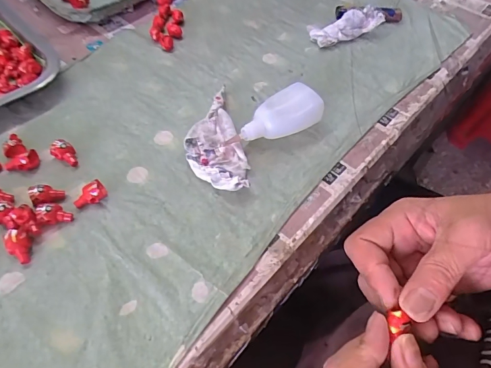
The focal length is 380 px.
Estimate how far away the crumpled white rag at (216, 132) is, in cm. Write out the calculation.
Endpoints: (217, 92), (247, 187)
Physical size ≈ 9.0 cm
Size in the image = √((247 − 217)² + (187 − 92)²) = 100 px
Depth = focal length × physical size ÷ size in the image = 380 × 9.0 ÷ 100 = 34.2 cm
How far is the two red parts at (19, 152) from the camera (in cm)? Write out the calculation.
Endpoints: (14, 133), (14, 171)
Physical size ≈ 3.2 cm
Size in the image = 171 − 133 = 38 px
Depth = focal length × physical size ÷ size in the image = 380 × 3.2 ÷ 38 = 32.0 cm
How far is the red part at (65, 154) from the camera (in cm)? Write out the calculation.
Endpoints: (49, 147), (78, 162)
Physical size ≈ 2.8 cm
Size in the image = √((78 − 49)² + (162 − 147)²) = 33 px
Depth = focal length × physical size ÷ size in the image = 380 × 2.8 ÷ 33 = 32.2 cm
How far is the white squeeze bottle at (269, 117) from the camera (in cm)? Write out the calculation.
Endpoints: (221, 145), (317, 94)
Physical size ≈ 10.0 cm
Size in the image = √((317 − 221)² + (145 − 94)²) = 109 px
Depth = focal length × physical size ÷ size in the image = 380 × 10.0 ÷ 109 = 34.9 cm
